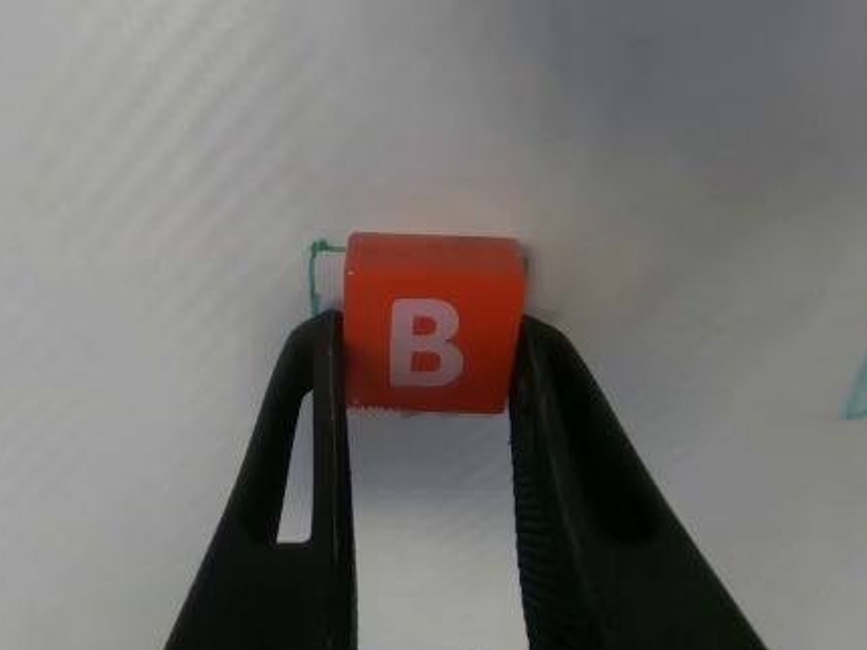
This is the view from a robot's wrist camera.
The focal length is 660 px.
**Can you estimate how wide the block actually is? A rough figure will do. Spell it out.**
Three centimetres

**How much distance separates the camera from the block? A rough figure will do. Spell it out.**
Eleven centimetres

